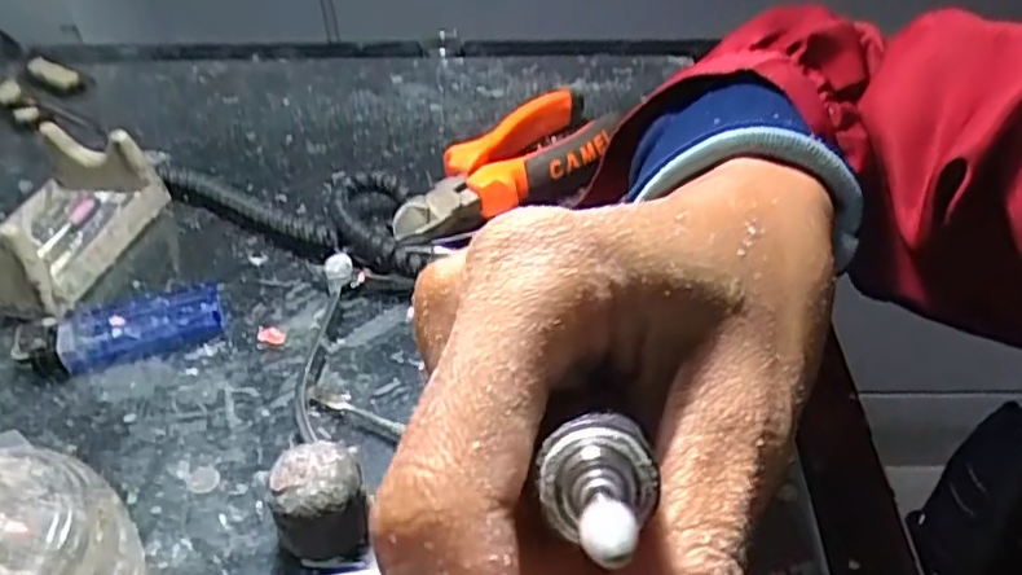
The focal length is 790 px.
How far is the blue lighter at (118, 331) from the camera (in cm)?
33.8
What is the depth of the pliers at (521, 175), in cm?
41.4
